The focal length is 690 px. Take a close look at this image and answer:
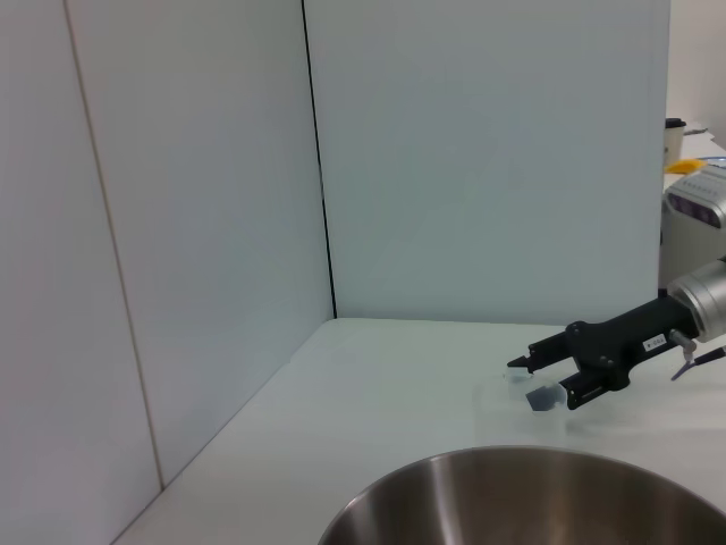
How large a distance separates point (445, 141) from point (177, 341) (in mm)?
390

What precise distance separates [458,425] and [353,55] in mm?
429

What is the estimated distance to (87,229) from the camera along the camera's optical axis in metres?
0.468

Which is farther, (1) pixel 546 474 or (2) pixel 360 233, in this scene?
(2) pixel 360 233

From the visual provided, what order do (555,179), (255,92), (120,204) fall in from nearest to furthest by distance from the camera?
(120,204)
(255,92)
(555,179)

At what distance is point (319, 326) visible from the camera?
34.70 inches

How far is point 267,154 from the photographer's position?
2.338ft

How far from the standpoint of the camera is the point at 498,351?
0.764 m

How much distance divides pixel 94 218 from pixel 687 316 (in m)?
0.457

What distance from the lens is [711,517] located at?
13.71 inches

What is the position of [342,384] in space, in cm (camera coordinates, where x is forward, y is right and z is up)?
(72.6, -1.4, -11.5)

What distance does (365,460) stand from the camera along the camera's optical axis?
0.587 meters

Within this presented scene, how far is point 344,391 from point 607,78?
420 mm

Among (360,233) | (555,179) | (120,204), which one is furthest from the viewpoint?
(360,233)

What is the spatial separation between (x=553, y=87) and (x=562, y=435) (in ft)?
1.196

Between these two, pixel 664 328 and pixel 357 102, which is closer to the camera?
pixel 664 328

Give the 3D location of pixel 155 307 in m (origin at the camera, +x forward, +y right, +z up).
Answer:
(0.546, -0.157, -0.025)

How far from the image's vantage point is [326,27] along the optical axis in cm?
78.7

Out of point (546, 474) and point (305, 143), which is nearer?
point (546, 474)

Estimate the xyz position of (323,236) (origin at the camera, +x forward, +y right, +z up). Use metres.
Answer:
(0.874, -0.040, 0.049)

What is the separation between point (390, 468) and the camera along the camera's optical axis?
0.571m

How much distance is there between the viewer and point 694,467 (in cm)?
53.6

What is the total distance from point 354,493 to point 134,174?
0.296 metres
